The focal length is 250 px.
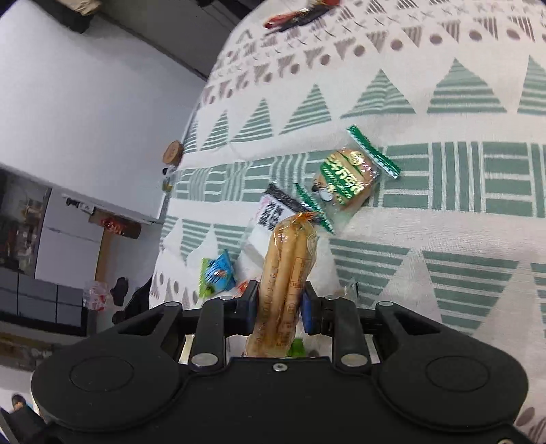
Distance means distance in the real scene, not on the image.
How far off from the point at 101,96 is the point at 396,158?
4.462 ft

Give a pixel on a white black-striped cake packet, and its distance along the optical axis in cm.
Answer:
(270, 213), 22.7 cm

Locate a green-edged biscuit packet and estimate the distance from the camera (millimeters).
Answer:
(348,178), 194 millimeters

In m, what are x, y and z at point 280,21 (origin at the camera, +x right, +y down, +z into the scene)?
(0.001, -0.354, 0.342)

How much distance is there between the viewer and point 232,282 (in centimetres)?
26.3

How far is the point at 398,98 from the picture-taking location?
0.190 m

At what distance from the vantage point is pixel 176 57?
1.185 m

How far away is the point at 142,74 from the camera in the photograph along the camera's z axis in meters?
1.066

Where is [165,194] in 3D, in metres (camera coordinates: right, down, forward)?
(-0.619, -0.160, 1.276)

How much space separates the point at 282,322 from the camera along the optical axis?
11.6 cm

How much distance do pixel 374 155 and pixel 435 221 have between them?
0.231ft

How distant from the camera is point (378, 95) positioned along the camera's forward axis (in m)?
0.205

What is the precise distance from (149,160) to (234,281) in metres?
1.202

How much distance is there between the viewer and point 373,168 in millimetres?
185

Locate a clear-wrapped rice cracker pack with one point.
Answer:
(288, 273)

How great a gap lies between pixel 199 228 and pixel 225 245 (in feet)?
0.215

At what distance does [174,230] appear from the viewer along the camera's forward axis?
37.4 cm

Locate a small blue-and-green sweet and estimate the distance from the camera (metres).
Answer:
(217, 273), 0.262 metres

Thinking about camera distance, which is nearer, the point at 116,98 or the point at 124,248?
the point at 116,98

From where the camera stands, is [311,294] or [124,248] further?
[124,248]

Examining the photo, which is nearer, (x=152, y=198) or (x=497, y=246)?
(x=497, y=246)
